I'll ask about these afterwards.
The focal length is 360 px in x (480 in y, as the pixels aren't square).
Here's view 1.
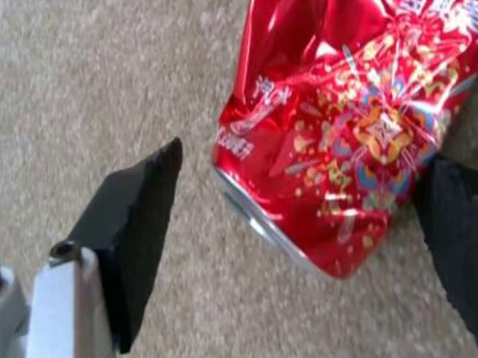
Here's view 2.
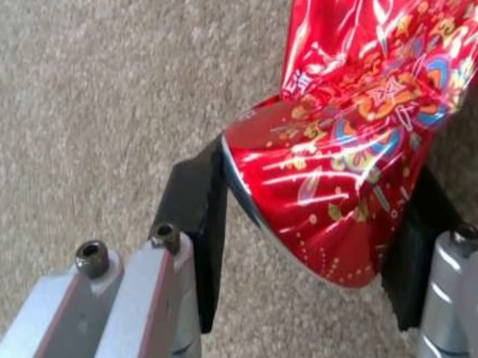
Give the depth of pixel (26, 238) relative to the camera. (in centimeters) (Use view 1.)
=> Approx. 29.6 centimeters
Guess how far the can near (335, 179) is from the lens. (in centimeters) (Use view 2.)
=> Approx. 8.1 centimeters
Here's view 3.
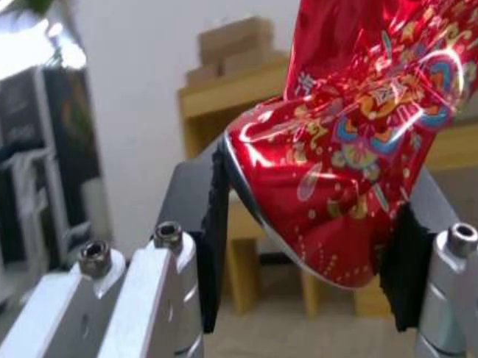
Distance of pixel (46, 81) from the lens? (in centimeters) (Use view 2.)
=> Approx. 25.7 centimeters
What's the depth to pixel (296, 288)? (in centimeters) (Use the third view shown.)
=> Approx. 168.1 centimeters
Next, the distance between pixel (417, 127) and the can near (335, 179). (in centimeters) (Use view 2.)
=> Approx. 2.1 centimeters
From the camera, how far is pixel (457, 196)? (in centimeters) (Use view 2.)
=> Approx. 10.6 centimeters
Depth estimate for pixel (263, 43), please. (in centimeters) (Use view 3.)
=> Approx. 150.9 centimeters
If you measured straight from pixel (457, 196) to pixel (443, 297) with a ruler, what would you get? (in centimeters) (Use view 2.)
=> Approx. 4.0 centimeters
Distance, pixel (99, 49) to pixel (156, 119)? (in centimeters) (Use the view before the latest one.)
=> Approx. 6.5 centimeters
